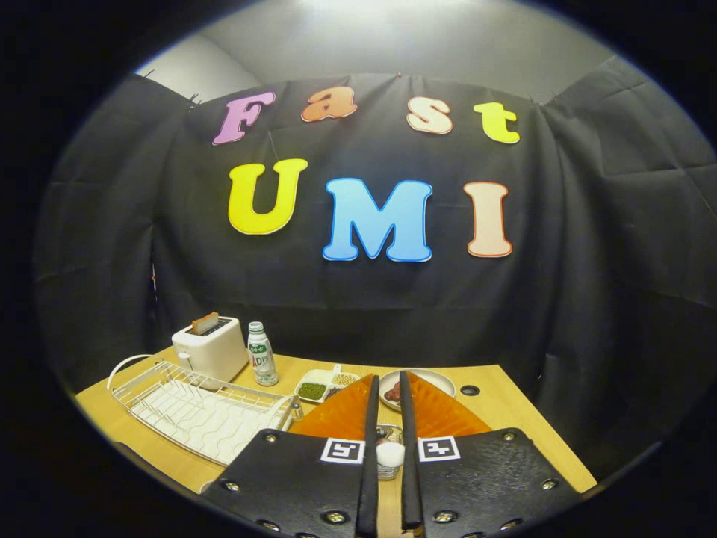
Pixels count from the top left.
Q1. nearer the camera? the plate at pixel (442,381) or the table at pixel (506,418)
(1) the plate
(2) the table
A1. 2

Q2. Estimate the true distance between the toaster at pixel (210,347) and the point at (601,248).
(1) 116.9 cm
(2) 54.3 cm
A2. 1

Q3. For the bottle at pixel (261,356) and the point at (279,332), whose distance to the camera is larger?
(1) the point at (279,332)
(2) the bottle at pixel (261,356)
A3. 1

Q4. Is the basket at pixel (210,412) more in the foreground than the toaster at pixel (210,347)?
(1) Yes
(2) No
A4. 1

Q5. Let me know the depth of the point at (467,359).
(1) 41.0 cm
(2) 73.8 cm
A5. 2

